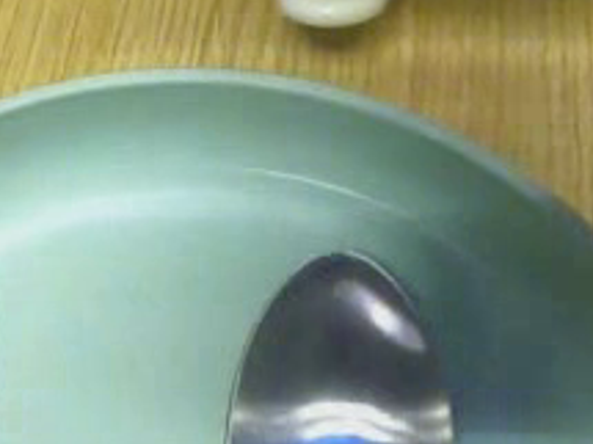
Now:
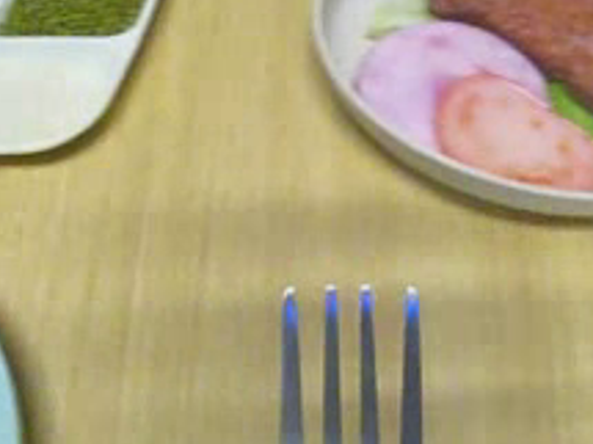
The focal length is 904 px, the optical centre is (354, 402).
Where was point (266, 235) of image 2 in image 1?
out of view
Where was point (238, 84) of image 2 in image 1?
out of view
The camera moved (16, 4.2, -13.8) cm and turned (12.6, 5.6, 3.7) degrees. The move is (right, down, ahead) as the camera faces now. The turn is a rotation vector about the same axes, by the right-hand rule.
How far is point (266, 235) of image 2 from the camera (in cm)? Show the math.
Match in image 1: out of view, so can't triangulate
Depth: about 33.3 cm
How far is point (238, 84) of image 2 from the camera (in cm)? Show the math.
Match in image 1: out of view, so can't triangulate
Depth: about 36.6 cm
